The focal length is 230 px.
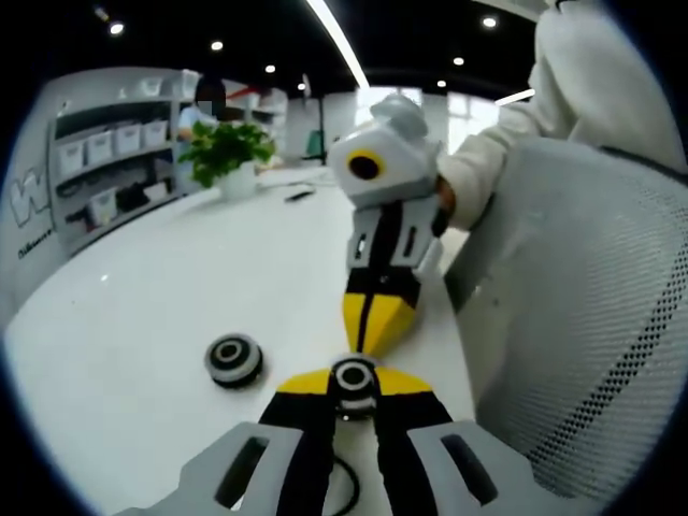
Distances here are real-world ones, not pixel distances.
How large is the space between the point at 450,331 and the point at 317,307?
0.121m

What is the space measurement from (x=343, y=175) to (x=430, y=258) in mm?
90

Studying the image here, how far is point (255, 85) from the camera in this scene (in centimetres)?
304.4

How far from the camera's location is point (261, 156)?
0.684 metres

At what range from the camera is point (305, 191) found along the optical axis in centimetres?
68.3

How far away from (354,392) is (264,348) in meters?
0.084

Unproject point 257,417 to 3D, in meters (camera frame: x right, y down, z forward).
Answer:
(-0.056, 0.094, 0.109)

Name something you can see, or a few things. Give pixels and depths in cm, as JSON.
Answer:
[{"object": "potted plant", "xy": [225, 157], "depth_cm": 60.0}]

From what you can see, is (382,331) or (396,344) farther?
(396,344)

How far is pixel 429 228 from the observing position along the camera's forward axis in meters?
0.155

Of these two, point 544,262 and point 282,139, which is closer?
point 544,262

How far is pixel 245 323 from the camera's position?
0.186 m

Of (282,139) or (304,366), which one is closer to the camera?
(304,366)

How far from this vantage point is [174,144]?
1.510 m

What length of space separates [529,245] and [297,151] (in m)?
5.286

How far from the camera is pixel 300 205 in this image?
559 mm

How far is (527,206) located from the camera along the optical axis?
0.167 meters

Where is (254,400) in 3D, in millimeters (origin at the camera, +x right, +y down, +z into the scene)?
(-62, 88, 120)
